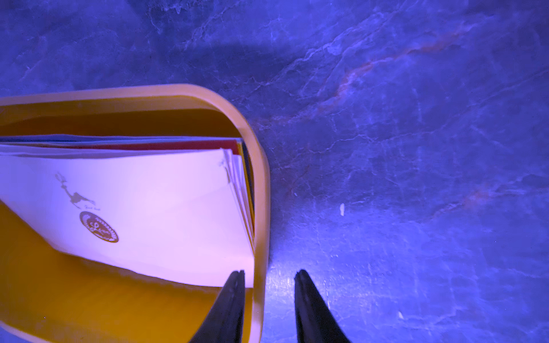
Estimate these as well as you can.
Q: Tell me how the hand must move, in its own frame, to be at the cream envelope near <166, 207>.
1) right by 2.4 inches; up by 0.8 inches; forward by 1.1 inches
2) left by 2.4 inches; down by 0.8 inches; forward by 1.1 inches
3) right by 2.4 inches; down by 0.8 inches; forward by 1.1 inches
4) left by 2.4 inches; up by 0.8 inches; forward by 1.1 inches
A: 4
